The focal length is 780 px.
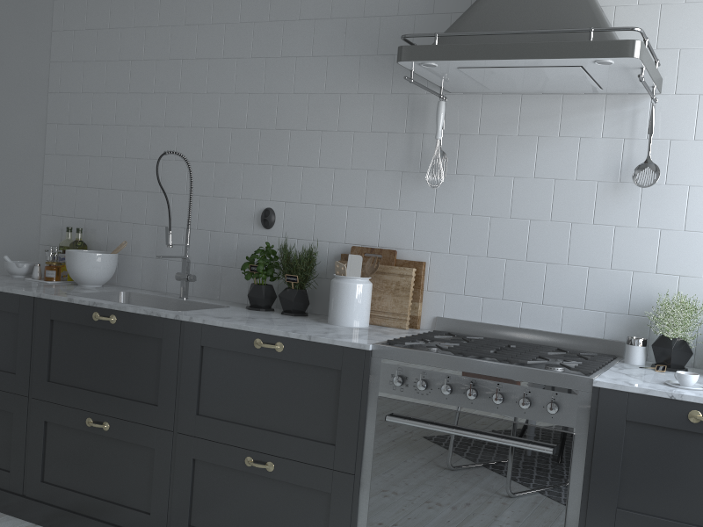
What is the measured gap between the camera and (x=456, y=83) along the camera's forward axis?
304 cm

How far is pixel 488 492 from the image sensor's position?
8.37 feet

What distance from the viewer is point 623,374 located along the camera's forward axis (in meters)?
2.53

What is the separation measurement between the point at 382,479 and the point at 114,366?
4.27ft

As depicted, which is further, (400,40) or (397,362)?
(400,40)

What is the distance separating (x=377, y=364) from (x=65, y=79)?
2.64 metres

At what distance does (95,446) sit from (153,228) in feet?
3.81

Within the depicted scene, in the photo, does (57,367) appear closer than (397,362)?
No

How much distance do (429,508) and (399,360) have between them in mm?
515

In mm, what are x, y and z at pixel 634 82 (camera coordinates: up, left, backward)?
(641, -1001, -2721)

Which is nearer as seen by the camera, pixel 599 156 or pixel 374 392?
pixel 374 392

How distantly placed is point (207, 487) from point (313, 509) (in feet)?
1.59

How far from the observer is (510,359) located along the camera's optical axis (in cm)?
260

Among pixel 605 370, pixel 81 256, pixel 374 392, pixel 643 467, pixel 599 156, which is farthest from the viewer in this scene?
pixel 81 256

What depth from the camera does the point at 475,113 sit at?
3.21 meters

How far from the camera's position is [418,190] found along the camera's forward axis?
3334 millimetres

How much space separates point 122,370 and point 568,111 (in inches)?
83.1

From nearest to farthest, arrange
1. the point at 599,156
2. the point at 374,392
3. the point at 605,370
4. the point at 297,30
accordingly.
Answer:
the point at 605,370, the point at 374,392, the point at 599,156, the point at 297,30

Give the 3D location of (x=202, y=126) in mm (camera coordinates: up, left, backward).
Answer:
(670, 729, -3880)

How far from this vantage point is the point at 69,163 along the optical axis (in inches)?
169

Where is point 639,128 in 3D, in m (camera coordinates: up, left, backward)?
(0.51, -1.09, -2.91)

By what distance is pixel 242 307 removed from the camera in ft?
11.8

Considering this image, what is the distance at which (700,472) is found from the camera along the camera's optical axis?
225cm
